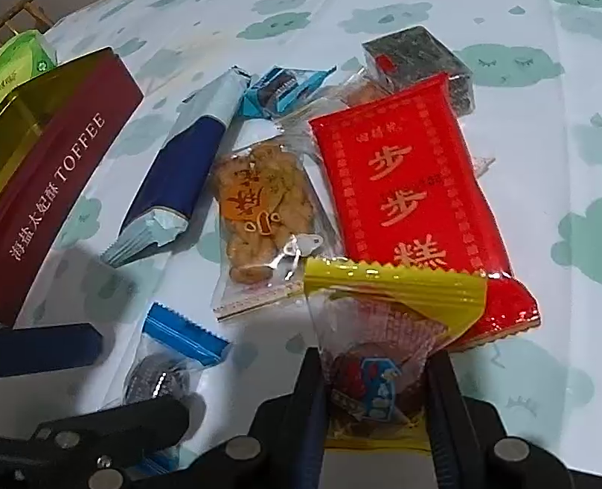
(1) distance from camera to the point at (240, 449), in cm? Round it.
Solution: 8 cm
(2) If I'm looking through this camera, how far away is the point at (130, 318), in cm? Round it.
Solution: 21 cm
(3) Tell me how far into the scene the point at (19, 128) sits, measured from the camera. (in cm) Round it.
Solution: 39 cm
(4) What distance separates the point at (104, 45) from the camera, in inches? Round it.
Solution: 19 in
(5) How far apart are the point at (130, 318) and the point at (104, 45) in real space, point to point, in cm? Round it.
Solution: 43 cm
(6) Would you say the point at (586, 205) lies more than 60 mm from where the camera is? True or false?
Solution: True
